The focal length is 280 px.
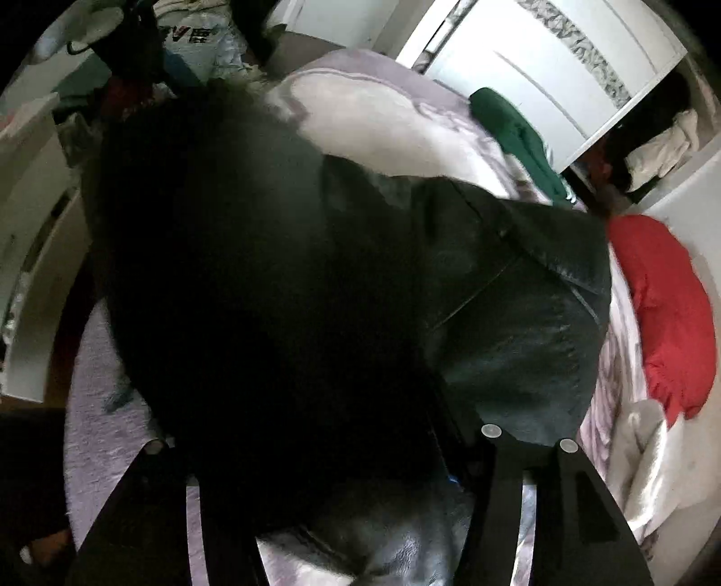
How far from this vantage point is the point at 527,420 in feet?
0.379

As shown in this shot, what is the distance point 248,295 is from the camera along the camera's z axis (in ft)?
0.358

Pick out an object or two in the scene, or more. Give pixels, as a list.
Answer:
- black leather jacket (496, 316)
